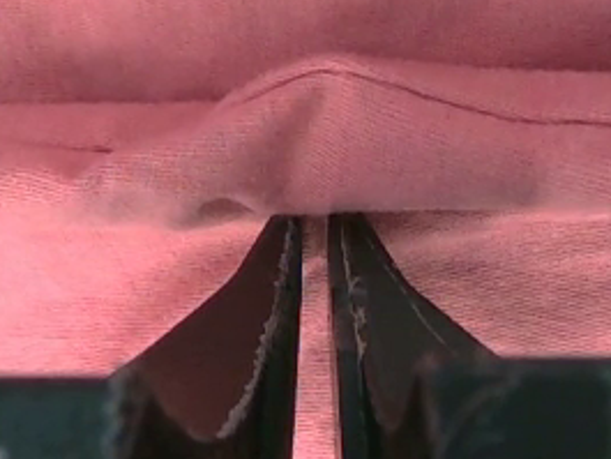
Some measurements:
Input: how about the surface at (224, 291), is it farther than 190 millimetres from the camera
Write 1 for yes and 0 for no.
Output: 0
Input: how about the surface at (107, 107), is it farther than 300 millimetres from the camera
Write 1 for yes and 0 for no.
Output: 0
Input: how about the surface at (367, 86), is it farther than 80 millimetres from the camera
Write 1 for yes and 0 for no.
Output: 1
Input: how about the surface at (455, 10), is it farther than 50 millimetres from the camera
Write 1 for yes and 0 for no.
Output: 1
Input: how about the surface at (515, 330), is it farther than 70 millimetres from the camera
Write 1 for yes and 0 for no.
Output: 1
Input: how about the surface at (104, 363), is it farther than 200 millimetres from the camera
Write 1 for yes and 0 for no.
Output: 0
